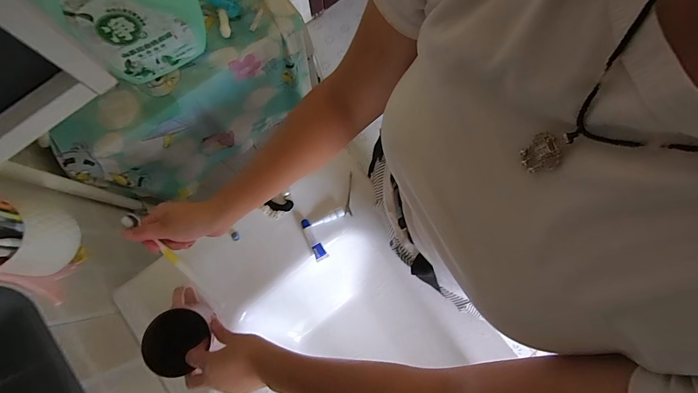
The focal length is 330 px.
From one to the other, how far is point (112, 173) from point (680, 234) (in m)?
0.85

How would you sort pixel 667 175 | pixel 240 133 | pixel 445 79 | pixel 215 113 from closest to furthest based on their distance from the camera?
pixel 667 175, pixel 445 79, pixel 215 113, pixel 240 133

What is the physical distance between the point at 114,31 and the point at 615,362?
742 millimetres

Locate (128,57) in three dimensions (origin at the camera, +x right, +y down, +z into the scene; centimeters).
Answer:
(-39.8, -25.1, 59.9)

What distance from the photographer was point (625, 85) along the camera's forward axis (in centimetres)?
13.3

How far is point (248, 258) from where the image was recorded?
0.64 meters

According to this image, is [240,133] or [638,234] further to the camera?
[240,133]

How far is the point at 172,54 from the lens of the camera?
2.113 feet

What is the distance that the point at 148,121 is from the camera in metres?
0.66

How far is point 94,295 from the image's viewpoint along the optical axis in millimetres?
529

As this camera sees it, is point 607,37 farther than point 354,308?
No

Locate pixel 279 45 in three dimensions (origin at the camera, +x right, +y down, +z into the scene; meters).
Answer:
(-0.151, -0.326, 0.717)

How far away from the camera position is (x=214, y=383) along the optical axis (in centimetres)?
41.6

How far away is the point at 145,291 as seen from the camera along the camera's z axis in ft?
1.91

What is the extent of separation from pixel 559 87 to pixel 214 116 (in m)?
0.76

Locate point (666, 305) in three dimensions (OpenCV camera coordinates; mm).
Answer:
(132, 45, 138)

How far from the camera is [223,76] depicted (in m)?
0.69

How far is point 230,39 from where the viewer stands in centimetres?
68.9

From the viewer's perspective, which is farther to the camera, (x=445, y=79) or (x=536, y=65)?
(x=445, y=79)

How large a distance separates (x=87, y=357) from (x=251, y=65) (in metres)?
0.58

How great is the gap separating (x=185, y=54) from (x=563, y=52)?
699 mm

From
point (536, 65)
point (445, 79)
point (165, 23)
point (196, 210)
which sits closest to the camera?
point (536, 65)

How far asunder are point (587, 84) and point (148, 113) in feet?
2.38
